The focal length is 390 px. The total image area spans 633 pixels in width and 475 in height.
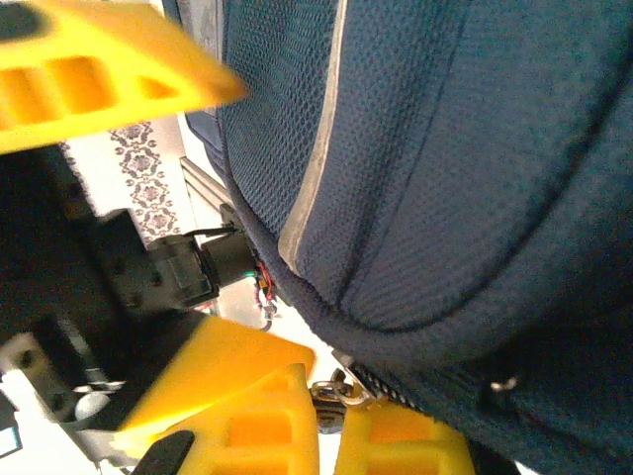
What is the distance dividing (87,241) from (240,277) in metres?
0.37

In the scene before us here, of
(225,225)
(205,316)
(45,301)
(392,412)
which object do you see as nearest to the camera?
(392,412)

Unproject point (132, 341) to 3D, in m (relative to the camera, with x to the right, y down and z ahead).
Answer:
(-0.076, 0.041, 0.159)

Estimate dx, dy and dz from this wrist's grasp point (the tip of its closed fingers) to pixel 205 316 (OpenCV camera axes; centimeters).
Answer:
(-5.0, -0.3, 7.7)

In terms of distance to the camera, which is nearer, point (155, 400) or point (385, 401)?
point (385, 401)

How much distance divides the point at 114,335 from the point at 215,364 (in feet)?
0.15

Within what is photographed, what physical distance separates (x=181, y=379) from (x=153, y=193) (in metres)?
0.66

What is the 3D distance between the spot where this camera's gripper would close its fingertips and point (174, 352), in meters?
0.08

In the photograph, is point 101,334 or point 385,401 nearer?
point 385,401

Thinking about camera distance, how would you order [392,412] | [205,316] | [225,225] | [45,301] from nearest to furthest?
1. [392,412]
2. [45,301]
3. [205,316]
4. [225,225]

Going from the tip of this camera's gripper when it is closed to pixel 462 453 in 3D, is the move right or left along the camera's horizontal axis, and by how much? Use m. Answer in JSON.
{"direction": "right", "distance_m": 0.021}

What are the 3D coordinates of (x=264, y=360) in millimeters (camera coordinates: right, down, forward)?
(-18, 42, 136)

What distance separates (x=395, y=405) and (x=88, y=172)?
721mm

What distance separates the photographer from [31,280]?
0.12 metres

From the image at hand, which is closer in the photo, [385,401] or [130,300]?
[385,401]

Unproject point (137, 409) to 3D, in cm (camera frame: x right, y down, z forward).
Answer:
(-6.0, 5.6, 13.0)

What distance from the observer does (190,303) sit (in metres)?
0.44

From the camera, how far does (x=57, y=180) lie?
142mm

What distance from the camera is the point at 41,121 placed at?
8.5 centimetres

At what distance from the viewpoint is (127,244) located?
159mm

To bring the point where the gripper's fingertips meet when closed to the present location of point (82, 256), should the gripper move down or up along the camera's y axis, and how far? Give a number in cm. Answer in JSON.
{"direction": "up", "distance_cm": 3.0}

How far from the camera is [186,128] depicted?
63.0cm

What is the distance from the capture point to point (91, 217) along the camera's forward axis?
0.495 ft

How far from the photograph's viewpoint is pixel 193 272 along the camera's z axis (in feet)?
1.46

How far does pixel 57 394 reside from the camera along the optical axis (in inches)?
5.35

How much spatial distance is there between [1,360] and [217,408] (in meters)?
0.10

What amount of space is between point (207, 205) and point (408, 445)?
654 millimetres
